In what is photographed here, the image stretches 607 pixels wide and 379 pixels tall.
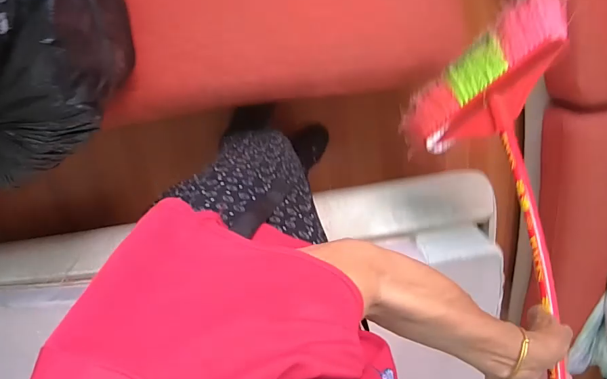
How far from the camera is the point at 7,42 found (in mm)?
450

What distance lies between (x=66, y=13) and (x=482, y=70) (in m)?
0.637

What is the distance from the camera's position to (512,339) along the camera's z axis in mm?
338

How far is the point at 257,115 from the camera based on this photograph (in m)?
1.192

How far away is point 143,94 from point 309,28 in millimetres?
341

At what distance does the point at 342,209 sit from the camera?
3.249 feet

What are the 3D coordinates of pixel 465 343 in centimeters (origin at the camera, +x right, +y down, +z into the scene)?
(14.8, 13.5, 33.7)

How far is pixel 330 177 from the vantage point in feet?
4.243

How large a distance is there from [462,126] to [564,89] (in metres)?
0.397

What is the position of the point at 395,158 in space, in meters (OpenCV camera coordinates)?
(0.275, -0.089, 1.227)

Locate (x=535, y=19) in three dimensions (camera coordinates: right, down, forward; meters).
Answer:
(0.364, -0.252, 0.531)

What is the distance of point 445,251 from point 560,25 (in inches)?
19.64

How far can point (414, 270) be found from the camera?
0.341 metres

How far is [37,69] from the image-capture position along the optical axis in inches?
19.04

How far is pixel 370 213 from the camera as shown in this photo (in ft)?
3.115

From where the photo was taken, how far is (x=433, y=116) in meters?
0.706
